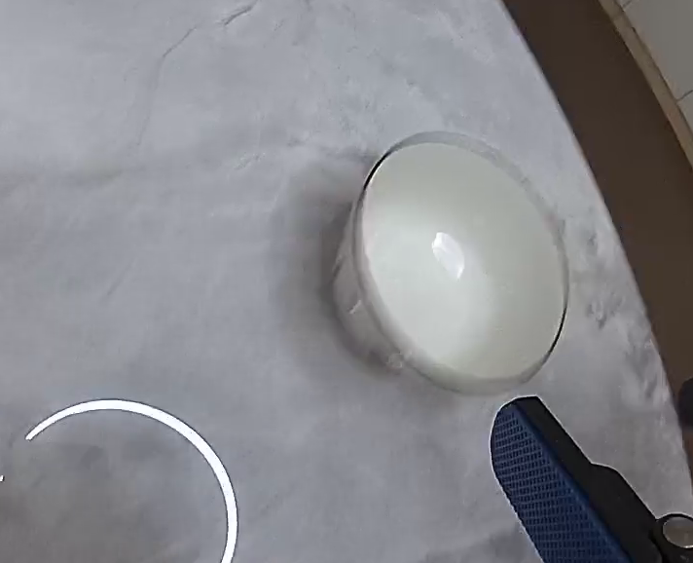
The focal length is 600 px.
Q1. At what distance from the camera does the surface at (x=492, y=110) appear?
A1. About 40.7 centimetres.

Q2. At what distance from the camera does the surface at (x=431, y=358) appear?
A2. About 25.3 centimetres.

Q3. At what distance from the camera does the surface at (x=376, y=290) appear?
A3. About 25.1 centimetres.

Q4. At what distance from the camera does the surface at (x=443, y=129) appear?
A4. About 38.0 centimetres.

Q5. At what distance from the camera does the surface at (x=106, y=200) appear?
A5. About 27.3 centimetres.

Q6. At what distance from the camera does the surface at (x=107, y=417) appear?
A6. About 24.5 centimetres.

